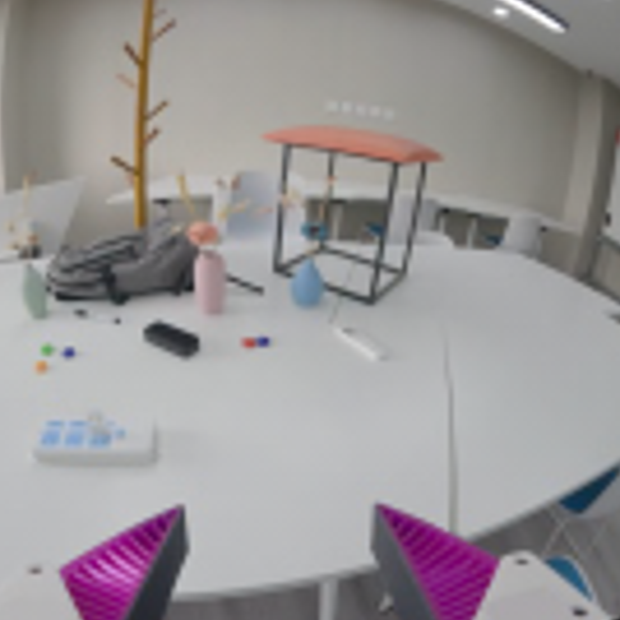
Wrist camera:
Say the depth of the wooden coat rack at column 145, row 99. About 134.2 cm
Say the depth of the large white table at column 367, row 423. About 71.8 cm
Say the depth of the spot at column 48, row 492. About 47.0 cm
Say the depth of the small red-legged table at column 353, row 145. About 98.4 cm
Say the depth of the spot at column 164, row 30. About 119.4 cm
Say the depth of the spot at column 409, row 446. About 67.2 cm
